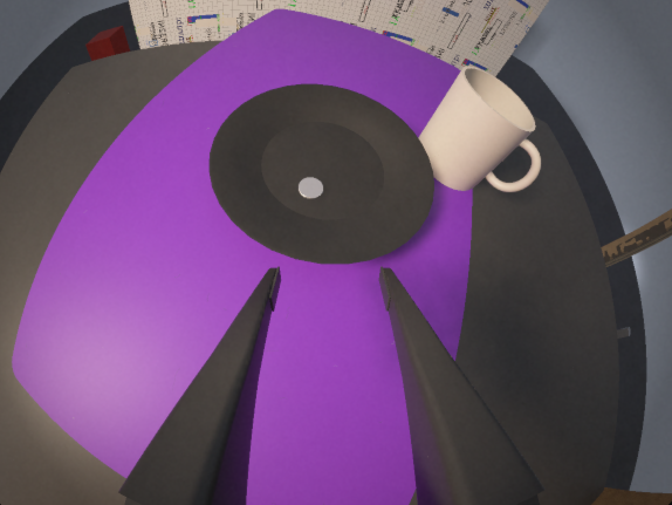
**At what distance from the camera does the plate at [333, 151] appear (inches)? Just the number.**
9.1

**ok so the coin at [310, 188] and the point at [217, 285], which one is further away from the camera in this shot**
coin at [310, 188]

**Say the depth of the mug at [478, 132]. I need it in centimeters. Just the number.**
18.3

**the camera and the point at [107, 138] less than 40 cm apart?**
Yes

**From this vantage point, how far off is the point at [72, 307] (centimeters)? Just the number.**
13.7

